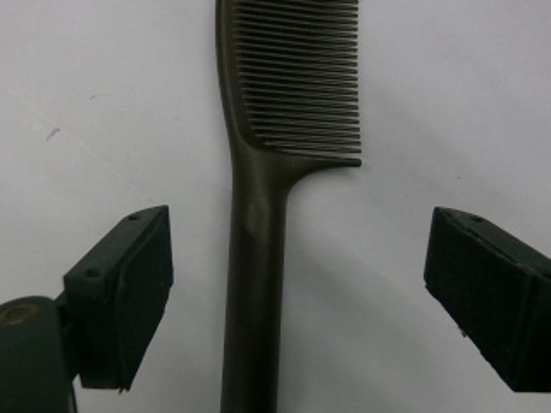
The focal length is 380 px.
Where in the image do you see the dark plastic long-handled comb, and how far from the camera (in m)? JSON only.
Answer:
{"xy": [259, 258], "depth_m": 0.125}

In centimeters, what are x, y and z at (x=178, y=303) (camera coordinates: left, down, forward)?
(3.4, 3.4, 13.2)

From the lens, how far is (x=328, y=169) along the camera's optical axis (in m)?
0.14

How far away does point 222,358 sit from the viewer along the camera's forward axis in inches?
5.23

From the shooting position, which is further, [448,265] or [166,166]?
[166,166]

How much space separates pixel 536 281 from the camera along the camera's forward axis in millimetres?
65

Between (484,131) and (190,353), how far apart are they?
0.444ft

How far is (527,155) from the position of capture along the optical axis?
143mm

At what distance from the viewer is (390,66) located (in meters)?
0.14

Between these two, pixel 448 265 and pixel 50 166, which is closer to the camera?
pixel 448 265

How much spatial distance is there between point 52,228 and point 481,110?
161 mm

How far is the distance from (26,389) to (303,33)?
13.0cm

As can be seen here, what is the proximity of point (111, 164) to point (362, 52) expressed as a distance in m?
0.10

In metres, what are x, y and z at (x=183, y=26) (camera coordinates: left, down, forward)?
(0.033, -0.065, 0.133)

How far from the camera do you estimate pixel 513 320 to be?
0.07 meters

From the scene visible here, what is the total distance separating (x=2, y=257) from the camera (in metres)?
0.13

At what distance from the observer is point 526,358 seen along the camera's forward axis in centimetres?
6.8
